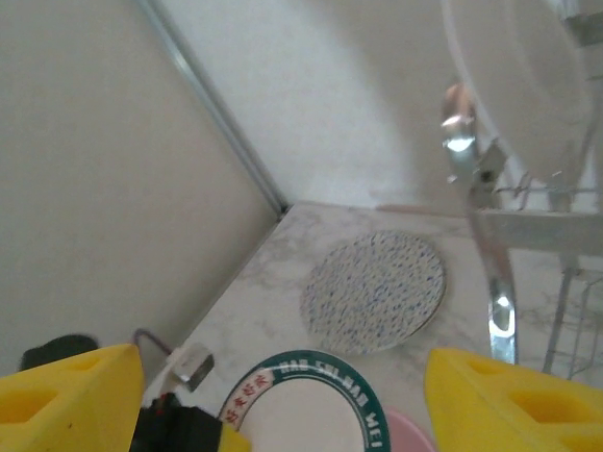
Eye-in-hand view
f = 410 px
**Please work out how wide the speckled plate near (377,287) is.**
~24.9 cm

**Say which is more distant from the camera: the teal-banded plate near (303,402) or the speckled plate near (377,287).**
the speckled plate

